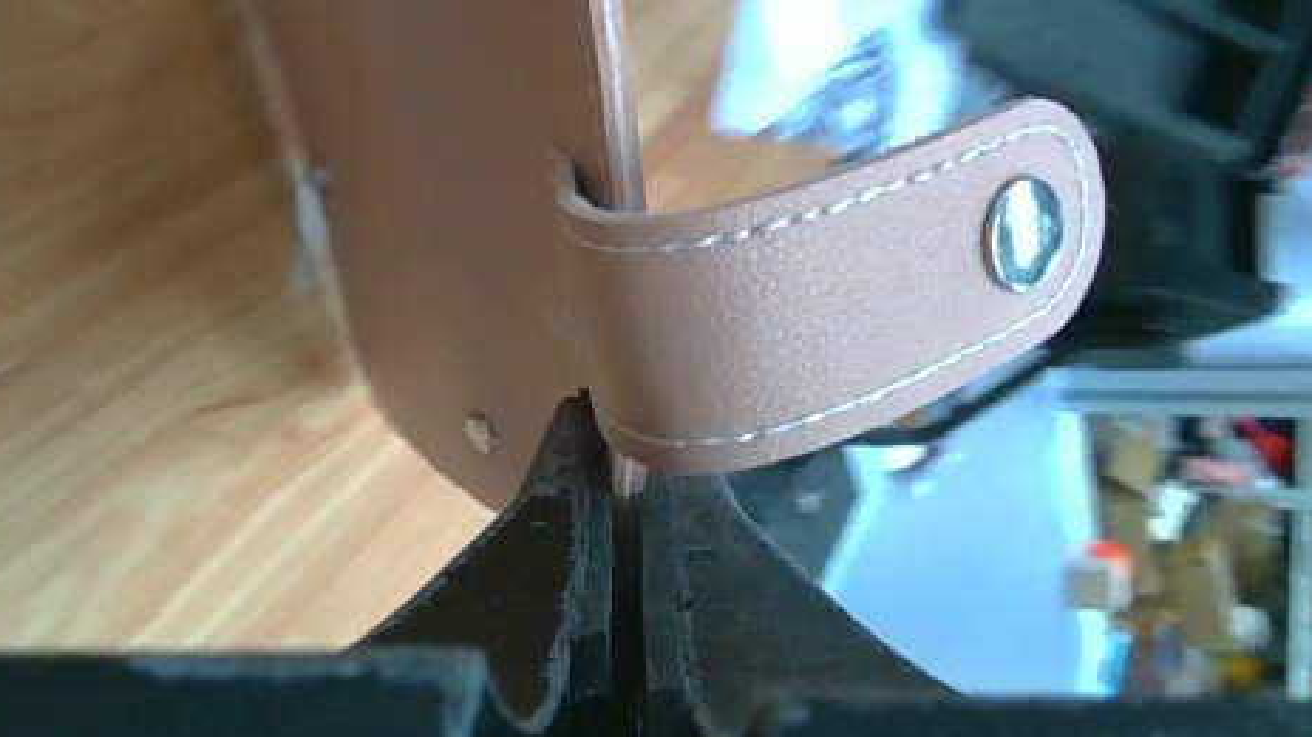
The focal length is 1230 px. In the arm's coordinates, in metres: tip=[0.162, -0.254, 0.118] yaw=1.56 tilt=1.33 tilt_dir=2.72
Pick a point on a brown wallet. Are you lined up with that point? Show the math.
Brown wallet: pixel (766, 321)
Spot straight below the gripper: (79, 448)
Error right in the picture ≈ -0.044 m, ignoring height (the point only appears right of the landing spot because of the viewpoint)
Error up in the picture ≈ 0.003 m
Picture right, in the arm's axes = (cos(yaw), sin(yaw)) = (cos(1.56), sin(1.56)) = (0.011, 1.000)
Picture up, in the arm's axes = (-sin(yaw), cos(yaw)) = (-1.000, 0.011)
Move = error right * picture right + error up * picture up = -0.044 * (0.011, 1.000) + 0.003 * (-1.000, 0.011) = (-0.003, -0.044) m
New position = tip + move = (0.162, -0.254) + (-0.003, -0.044) = (0.159, -0.298) m
Length of the move = sqrt((-0.003)^2 + (-0.044)^2) = 0.044 m
Lined up (within 0.02 m)? 0.044 >= 0.02, so no
